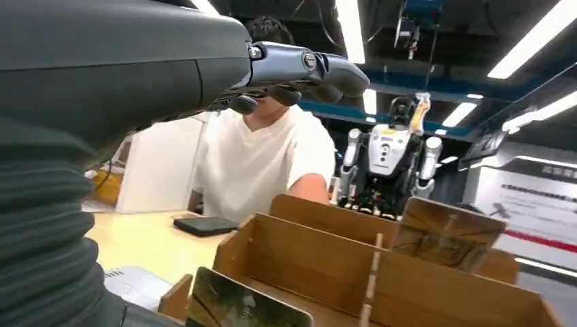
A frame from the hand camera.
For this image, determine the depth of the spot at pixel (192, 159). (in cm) Approximately 72.4 cm.
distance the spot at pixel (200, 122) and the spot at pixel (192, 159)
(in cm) Straight line: 9.1 cm.
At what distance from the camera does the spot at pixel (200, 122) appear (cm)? I'd say 71.4 cm.
